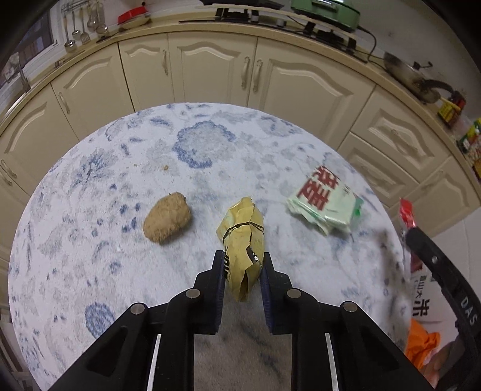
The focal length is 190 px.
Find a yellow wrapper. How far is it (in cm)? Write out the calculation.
Location: (242, 241)
Endpoints: (225, 253), (264, 244)
Size in the image = √((264 - 225)² + (253 - 244)²) = 40 px
True size ≈ 2.6 cm
Distance = focal length · true size / size in the image = 190 · 2.6 / 40 = 12.3 cm
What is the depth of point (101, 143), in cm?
19.7
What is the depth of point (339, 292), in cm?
14.2
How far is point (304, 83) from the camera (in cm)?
49.0
